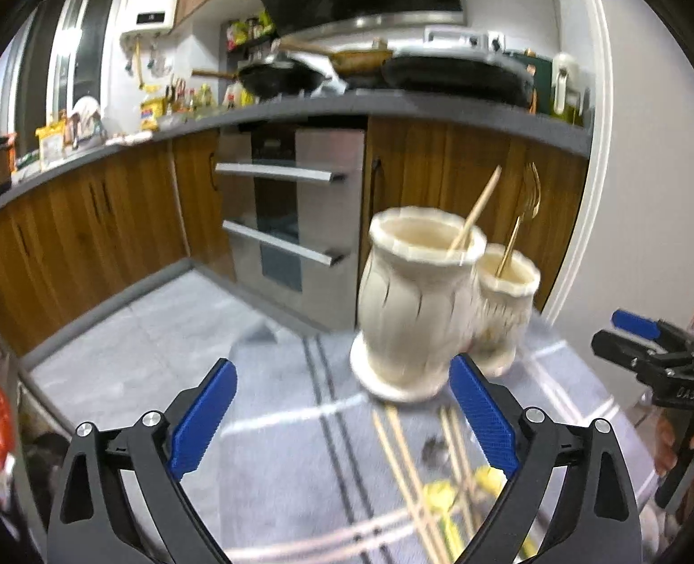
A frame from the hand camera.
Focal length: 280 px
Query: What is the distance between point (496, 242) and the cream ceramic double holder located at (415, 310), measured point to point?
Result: 15.3 inches
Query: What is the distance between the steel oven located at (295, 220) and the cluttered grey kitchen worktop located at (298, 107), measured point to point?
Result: 12.3 inches
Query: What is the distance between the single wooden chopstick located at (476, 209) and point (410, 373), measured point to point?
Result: 5.5 inches
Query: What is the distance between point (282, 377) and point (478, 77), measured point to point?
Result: 20.4 inches
